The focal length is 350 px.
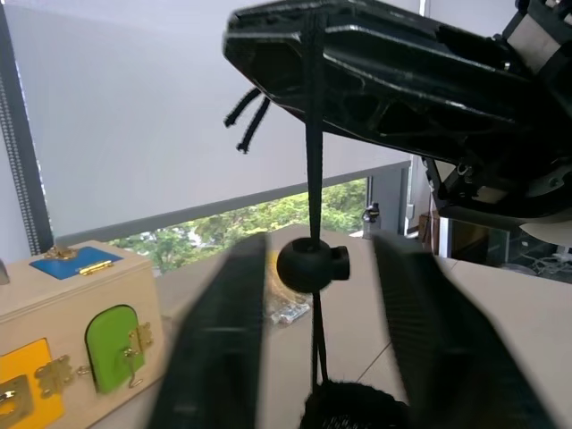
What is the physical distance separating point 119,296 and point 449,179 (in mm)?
289

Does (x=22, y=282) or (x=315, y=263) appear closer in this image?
(x=315, y=263)

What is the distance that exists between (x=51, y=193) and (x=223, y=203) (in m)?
0.353

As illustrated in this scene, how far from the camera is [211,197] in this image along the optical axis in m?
0.802

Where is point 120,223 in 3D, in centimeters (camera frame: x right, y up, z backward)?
(-30.7, -1.4, -64.9)

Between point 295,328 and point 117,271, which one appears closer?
point 117,271

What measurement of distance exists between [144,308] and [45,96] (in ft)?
1.376

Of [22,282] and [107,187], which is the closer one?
[22,282]

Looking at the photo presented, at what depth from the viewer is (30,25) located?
0.518 metres

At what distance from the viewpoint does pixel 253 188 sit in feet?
2.864

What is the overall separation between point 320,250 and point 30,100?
61.5cm

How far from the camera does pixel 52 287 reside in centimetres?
26.8

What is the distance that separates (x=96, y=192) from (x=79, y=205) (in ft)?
0.113

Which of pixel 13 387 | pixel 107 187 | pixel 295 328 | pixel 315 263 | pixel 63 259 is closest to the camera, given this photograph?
pixel 315 263

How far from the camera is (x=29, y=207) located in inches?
20.58

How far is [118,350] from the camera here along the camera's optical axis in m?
0.310

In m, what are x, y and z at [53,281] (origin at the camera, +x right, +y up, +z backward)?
(-0.185, -0.051, -0.277)

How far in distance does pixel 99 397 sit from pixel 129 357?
0.126ft

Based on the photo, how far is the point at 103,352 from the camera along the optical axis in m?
0.299

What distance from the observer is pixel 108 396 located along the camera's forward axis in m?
0.310

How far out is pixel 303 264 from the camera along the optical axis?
92 mm

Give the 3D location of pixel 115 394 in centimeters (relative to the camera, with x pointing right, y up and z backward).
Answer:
(-15.3, -16.1, -31.4)

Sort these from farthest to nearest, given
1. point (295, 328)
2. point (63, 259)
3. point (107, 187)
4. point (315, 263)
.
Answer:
point (107, 187)
point (295, 328)
point (63, 259)
point (315, 263)
